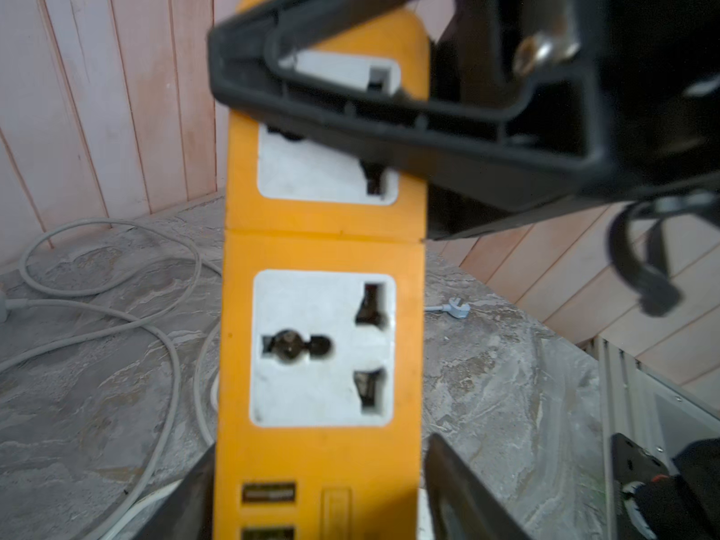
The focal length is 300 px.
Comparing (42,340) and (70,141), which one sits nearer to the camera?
(42,340)

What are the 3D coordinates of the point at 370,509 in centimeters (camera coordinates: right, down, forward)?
(0.2, 5.3, 7.1)

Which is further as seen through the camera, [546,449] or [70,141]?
[546,449]

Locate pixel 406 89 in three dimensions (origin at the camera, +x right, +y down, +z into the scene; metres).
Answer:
(0.010, -0.040, 0.073)

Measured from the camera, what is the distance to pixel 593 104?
0.182 ft

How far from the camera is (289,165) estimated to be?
0.228 feet

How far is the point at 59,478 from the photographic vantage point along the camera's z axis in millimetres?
218

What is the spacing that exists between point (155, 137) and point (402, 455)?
1.692 ft

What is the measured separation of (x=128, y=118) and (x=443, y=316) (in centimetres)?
53.4

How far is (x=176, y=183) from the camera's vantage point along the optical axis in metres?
0.48

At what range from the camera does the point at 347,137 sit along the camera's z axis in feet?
0.21

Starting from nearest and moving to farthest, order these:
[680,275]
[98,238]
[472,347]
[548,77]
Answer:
[548,77] < [98,238] < [472,347] < [680,275]

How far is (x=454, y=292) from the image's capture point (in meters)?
0.57

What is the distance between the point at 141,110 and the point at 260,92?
1.514 feet

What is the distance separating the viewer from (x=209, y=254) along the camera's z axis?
0.43 meters

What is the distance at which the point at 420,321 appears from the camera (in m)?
0.08

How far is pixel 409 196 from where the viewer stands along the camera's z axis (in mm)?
76

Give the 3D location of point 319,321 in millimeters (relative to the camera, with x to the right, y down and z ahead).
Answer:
(-10, 11, 71)

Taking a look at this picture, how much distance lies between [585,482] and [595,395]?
16.0 centimetres

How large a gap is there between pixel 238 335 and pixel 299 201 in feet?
0.10

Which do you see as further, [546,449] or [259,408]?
[546,449]

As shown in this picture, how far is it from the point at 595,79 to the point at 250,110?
0.206 ft

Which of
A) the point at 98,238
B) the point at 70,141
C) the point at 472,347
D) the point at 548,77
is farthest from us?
the point at 472,347
